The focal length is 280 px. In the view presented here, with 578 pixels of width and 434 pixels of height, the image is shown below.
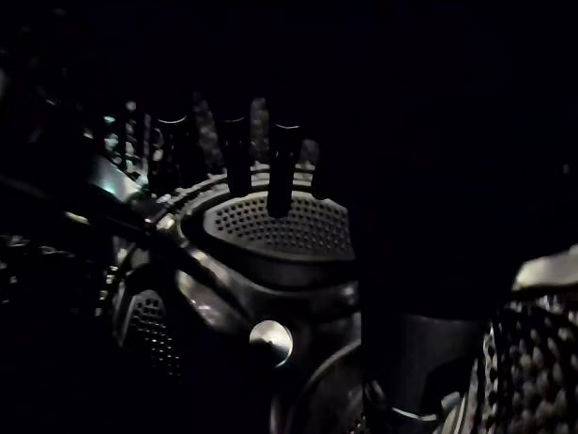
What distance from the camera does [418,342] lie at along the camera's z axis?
7.3 cm

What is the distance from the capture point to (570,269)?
0.083m

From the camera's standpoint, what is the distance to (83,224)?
0.129 m

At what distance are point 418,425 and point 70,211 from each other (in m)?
0.153

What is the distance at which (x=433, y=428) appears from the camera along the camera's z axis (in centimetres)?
8.5

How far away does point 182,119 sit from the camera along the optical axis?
88 millimetres

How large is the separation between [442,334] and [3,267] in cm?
14.2

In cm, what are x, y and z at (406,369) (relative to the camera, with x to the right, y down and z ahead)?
(3.3, 4.2, 7.7)

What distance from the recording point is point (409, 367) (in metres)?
0.077

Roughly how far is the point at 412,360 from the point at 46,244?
14.0 cm

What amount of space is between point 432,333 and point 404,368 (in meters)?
0.015

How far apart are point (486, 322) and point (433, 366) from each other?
18mm

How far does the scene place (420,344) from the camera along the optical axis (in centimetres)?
7.3

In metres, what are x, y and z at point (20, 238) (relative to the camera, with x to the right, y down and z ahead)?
(-0.099, 0.008, 0.106)

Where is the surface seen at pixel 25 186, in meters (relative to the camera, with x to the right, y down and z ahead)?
(-0.094, -0.011, 0.104)

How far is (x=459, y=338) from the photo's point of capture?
2.72 inches

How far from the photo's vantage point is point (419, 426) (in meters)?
0.085
